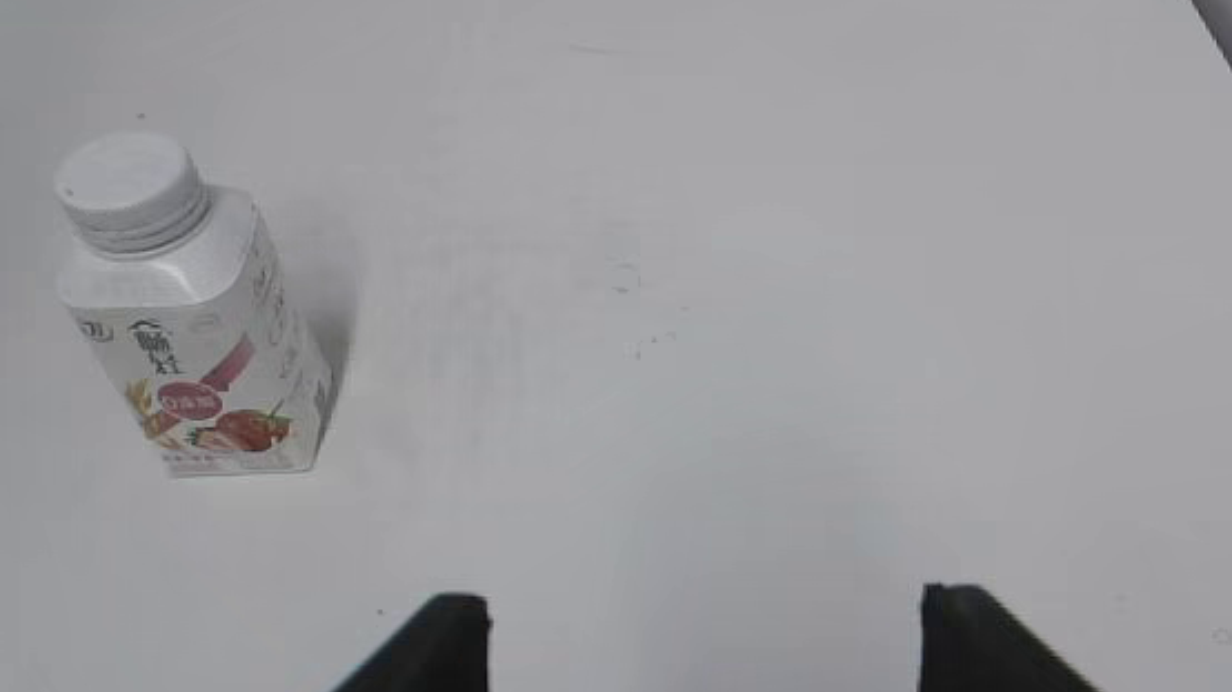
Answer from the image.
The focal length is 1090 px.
the bottle located at x=196, y=341 len: 13.5 centimetres
viewer distance to the bottle located at x=196, y=341: 36.1 centimetres
